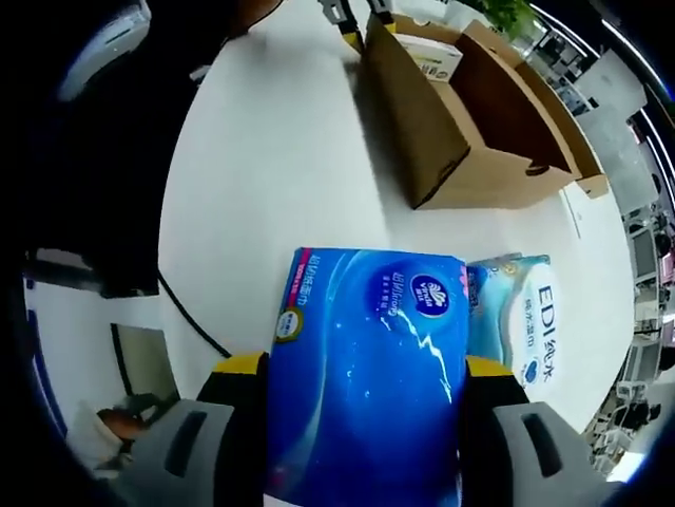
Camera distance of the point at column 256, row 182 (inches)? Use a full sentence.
Measured from the camera, the point at column 256, row 182 is 7.0 inches away.

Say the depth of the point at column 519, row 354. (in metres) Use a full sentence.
Relative to the camera, the point at column 519, row 354 sits at a depth of 0.105 metres.

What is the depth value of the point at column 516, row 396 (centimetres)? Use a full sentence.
Seen from the camera, the point at column 516, row 396 lies at a depth of 5.7 centimetres.

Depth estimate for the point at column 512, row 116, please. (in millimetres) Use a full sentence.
The camera sees the point at column 512, row 116 at a depth of 175 millimetres.

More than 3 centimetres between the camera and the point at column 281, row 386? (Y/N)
Y

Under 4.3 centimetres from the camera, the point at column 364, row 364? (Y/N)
N

